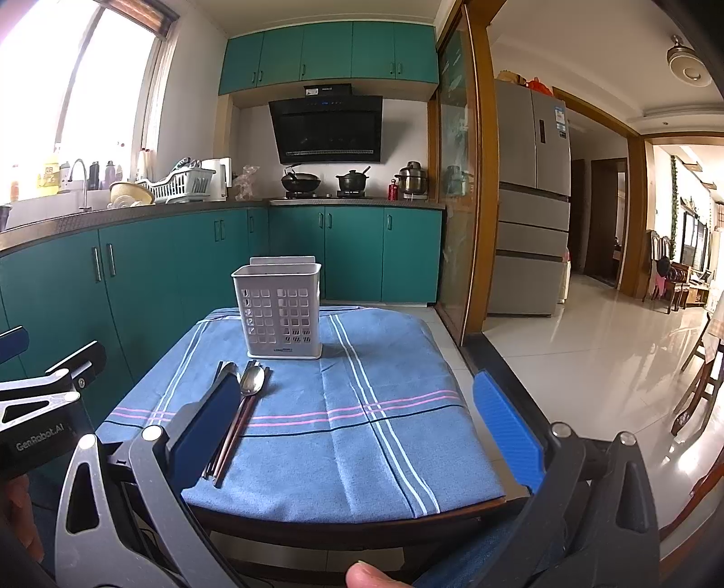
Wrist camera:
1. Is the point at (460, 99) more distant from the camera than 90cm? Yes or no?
yes
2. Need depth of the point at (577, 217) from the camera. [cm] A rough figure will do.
around 346cm
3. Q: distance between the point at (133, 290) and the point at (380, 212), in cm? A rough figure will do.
around 160cm
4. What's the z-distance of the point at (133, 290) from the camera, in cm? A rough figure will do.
around 69cm
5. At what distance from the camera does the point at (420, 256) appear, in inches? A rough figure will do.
around 78in
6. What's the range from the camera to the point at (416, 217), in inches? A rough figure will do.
around 75in
